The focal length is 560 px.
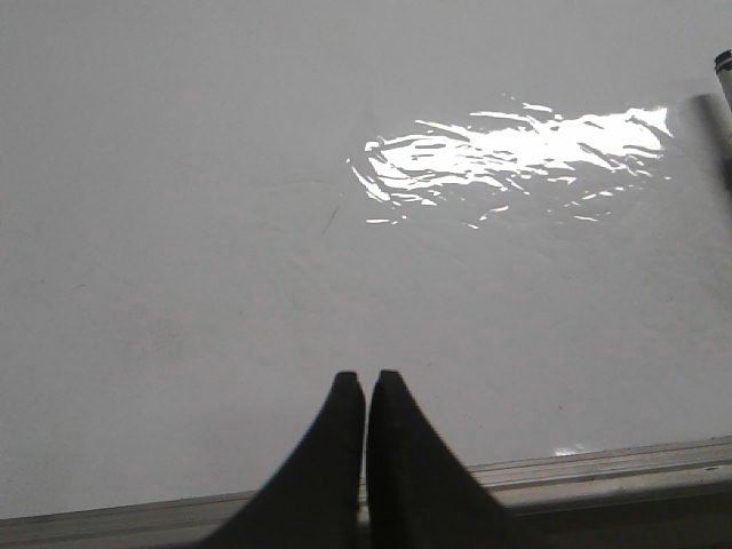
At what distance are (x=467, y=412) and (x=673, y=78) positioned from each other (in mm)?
220

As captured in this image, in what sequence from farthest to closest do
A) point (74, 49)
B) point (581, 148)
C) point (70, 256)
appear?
point (74, 49)
point (581, 148)
point (70, 256)

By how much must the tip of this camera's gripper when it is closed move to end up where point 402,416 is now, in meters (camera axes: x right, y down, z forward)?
(0.006, -0.006, -0.024)

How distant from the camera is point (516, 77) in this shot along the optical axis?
0.322m

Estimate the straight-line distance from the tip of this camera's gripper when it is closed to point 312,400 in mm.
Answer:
152

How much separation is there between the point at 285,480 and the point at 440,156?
0.250 m

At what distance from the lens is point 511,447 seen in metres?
0.256

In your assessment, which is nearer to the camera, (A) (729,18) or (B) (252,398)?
(B) (252,398)

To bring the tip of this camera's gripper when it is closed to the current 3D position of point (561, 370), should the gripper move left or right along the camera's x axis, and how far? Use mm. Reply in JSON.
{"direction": "right", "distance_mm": 92}

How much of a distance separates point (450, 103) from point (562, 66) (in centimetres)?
6.9

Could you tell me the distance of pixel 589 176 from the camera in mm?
300

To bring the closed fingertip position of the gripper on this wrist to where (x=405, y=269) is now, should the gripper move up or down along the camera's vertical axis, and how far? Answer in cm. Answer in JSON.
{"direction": "up", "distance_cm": 2.4}

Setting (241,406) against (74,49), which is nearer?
(241,406)

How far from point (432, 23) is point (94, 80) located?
0.196 m

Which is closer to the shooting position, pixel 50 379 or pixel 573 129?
pixel 50 379

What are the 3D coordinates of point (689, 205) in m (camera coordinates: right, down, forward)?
(0.166, -0.024, 0.294)

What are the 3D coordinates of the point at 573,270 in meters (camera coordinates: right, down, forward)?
(0.103, 0.009, 0.282)

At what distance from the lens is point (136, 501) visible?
24.8 centimetres

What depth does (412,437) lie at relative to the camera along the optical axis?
0.283 ft

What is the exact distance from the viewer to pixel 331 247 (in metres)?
0.287

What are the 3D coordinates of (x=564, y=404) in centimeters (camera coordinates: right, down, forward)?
(9.1, 7.0, 26.2)

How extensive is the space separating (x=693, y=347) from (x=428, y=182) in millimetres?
150

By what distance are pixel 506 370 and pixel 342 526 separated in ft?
0.706

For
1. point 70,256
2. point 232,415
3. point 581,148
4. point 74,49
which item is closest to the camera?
point 232,415

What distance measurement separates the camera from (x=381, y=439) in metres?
0.090

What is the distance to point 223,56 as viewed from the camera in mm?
326

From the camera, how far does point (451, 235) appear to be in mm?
289
